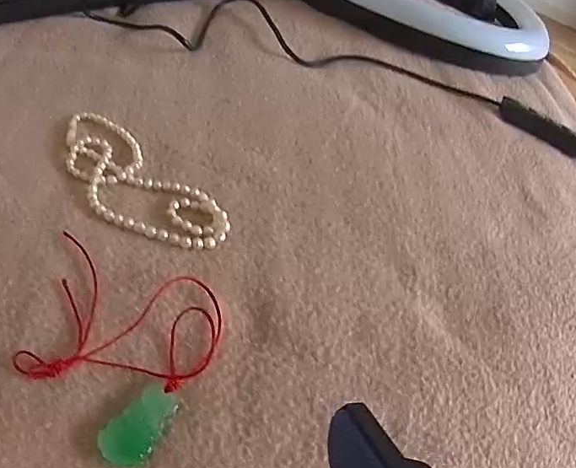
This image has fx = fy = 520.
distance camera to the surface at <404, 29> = 33.9 cm
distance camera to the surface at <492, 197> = 26.4 cm
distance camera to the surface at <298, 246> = 21.1 cm
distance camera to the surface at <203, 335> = 17.7 cm
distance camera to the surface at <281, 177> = 23.8 cm
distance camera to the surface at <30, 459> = 13.4 cm
